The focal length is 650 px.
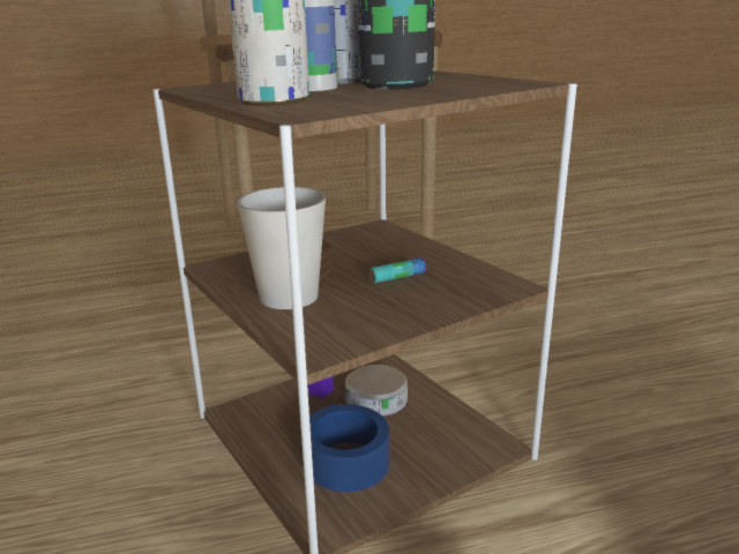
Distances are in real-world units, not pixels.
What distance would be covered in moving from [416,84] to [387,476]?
0.439m

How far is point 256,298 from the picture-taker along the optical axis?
0.707m

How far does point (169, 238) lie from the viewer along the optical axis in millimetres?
1569

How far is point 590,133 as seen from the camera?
8.493 ft

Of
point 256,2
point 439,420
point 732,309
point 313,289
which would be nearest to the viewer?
point 256,2

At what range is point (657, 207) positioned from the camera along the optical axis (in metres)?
1.708

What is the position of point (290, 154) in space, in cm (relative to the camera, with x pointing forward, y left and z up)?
(47.8, 5.9, 9.1)

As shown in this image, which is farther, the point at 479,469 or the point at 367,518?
the point at 479,469

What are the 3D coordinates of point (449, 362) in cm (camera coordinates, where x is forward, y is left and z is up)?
(101.2, -12.3, -13.3)

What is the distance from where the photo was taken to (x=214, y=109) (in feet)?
1.907

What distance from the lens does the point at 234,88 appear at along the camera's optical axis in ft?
2.283

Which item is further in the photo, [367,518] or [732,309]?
[732,309]

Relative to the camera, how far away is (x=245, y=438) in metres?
0.826

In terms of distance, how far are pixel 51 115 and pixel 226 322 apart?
1.587 m

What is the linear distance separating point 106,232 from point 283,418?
38.88 inches

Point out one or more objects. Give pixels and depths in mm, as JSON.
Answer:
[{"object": "cup", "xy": [274, 242], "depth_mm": 641}, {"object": "can", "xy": [378, 388], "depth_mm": 867}, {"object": "battery", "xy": [397, 270], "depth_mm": 740}]

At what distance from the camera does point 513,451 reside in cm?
80.0

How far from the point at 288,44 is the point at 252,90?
0.050 meters
